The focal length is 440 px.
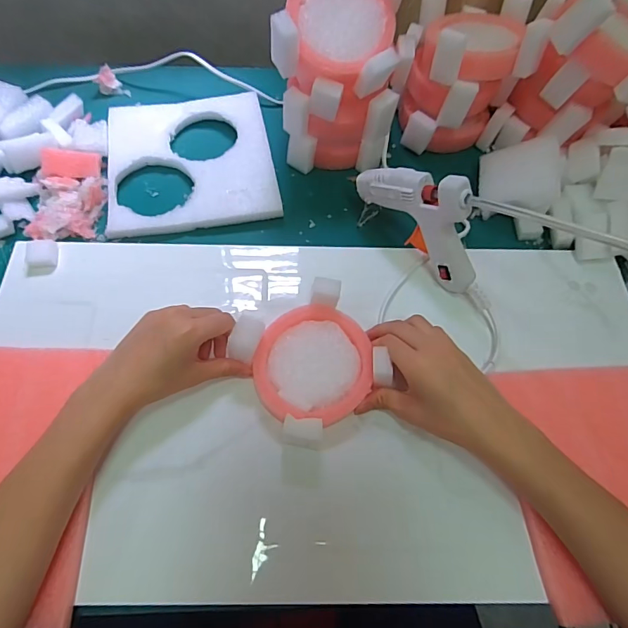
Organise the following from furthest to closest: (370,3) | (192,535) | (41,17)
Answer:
(41,17) → (370,3) → (192,535)

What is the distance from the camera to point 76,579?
0.294 meters

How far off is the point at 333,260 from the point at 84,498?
0.294 m

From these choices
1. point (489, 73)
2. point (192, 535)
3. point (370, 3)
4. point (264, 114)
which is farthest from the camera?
point (264, 114)

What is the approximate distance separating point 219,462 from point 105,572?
4.14 inches

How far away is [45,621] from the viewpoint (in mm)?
275

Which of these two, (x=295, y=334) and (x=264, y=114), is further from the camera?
(x=264, y=114)

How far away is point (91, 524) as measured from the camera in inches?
12.23

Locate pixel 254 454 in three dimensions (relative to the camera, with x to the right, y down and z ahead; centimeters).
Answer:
(-4.8, 11.3, 34.9)

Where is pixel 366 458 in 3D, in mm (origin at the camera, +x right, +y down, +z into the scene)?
(41, 116, 355)

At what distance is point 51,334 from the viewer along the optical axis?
38.1cm

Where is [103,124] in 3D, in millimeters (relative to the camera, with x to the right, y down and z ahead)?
(-240, -214, 478)

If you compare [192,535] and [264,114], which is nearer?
[192,535]

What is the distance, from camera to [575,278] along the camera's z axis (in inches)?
17.32

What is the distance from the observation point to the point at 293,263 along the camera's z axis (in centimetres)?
43.0

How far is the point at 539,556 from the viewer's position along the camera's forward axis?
0.323 metres

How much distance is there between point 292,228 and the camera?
455mm

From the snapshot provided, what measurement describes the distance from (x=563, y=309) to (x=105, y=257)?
43.8cm

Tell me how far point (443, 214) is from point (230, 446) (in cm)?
25.9

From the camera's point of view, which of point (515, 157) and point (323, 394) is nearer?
point (323, 394)

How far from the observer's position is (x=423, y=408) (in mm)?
328

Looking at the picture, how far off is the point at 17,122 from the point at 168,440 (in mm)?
395

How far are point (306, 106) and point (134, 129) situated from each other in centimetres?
20.7
